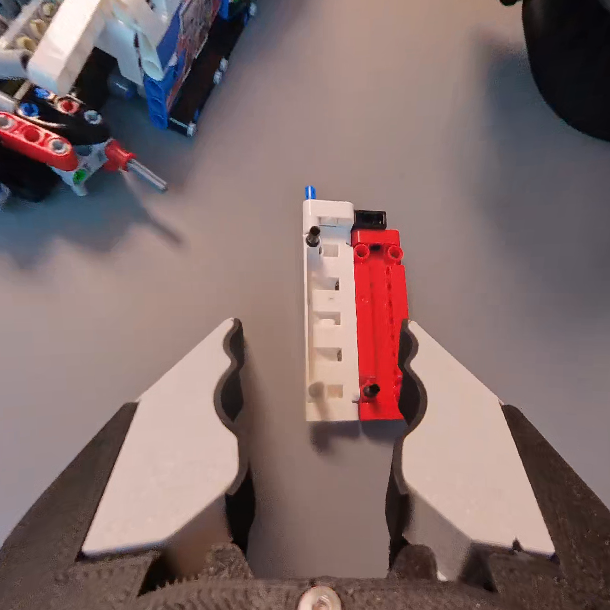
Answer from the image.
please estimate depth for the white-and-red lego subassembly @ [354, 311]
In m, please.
0.166 m.
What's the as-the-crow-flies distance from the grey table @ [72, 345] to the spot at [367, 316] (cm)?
11.7 cm.
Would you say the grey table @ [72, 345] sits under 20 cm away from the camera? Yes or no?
Yes.
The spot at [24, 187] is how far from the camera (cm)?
14.4 cm.
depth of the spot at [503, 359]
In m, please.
0.189 m.
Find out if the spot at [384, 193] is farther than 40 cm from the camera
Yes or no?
No.
